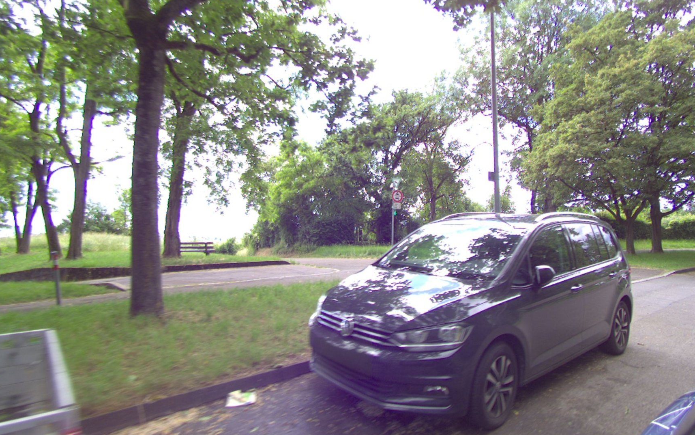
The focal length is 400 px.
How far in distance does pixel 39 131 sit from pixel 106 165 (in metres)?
7.55

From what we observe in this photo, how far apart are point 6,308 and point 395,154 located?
81.3 feet

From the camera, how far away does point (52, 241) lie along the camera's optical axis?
765 inches

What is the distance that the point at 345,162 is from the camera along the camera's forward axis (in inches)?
1057

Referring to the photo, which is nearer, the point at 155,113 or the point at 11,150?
the point at 155,113

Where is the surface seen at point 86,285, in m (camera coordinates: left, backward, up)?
(5.98, -9.12, -1.51)

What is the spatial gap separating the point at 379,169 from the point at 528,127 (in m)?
14.7

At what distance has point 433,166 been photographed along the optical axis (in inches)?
1357

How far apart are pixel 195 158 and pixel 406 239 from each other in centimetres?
1347

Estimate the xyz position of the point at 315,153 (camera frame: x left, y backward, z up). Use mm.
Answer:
(2395, -30173, 4620)

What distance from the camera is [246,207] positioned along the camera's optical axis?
17.7 meters

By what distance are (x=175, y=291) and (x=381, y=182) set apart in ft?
67.8

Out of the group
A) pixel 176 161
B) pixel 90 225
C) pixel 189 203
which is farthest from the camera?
pixel 90 225

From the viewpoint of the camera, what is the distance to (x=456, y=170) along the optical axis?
35.5 meters

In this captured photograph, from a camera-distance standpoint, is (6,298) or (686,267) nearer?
(6,298)

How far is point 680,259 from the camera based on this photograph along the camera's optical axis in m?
15.2

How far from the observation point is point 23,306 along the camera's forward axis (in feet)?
23.3

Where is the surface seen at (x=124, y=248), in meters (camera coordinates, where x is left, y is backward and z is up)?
(13.68, -24.45, -1.84)

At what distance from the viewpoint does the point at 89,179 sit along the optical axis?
1081 inches

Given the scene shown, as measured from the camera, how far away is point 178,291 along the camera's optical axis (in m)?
8.58

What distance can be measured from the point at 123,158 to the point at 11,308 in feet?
59.6

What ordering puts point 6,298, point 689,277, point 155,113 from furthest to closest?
point 689,277, point 6,298, point 155,113

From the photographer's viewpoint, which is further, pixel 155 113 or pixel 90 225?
pixel 90 225
